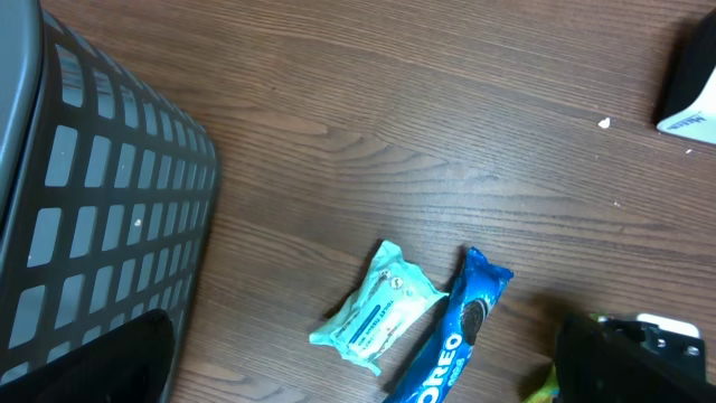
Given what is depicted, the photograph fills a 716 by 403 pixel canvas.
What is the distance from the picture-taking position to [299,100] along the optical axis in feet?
1.29

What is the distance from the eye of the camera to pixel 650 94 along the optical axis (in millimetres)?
378

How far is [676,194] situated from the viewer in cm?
37.8

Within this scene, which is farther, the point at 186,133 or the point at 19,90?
the point at 186,133

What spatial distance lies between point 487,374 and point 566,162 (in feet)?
0.79

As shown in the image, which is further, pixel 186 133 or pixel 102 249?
pixel 186 133

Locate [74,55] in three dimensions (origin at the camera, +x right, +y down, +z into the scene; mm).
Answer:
(-135, -69, 169)

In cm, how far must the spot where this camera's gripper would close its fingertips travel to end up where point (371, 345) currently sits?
27.5

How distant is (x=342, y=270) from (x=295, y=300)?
61 millimetres

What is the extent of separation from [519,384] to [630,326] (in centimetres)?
15.6

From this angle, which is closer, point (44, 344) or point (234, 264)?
point (44, 344)

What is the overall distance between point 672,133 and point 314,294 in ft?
1.35

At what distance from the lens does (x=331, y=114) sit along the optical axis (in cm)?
39.1

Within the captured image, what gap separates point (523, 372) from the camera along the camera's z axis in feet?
1.27

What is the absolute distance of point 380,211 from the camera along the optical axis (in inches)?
15.37

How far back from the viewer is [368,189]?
15.38 inches

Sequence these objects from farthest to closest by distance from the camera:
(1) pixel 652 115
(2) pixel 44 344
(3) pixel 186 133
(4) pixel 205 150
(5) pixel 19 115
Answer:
(1) pixel 652 115 → (4) pixel 205 150 → (3) pixel 186 133 → (2) pixel 44 344 → (5) pixel 19 115

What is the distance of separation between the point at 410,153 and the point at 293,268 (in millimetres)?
176

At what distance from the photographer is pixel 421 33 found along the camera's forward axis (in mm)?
387

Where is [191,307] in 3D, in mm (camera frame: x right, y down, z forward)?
(-186, 115, 399)

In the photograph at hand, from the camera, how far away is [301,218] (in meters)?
0.39

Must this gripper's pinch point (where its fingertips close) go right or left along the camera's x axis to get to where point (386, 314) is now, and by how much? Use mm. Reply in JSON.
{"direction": "right", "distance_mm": 27}

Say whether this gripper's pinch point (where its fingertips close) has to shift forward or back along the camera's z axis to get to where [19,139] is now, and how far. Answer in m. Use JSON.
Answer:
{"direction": "forward", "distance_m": 0.040}

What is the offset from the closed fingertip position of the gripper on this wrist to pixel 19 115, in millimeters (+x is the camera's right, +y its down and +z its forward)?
(-126, -66, 39)

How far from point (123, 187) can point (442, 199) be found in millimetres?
287

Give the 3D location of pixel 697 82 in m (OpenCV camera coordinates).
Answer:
(0.303, -0.108, 0.323)

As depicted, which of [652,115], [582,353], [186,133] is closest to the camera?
[582,353]
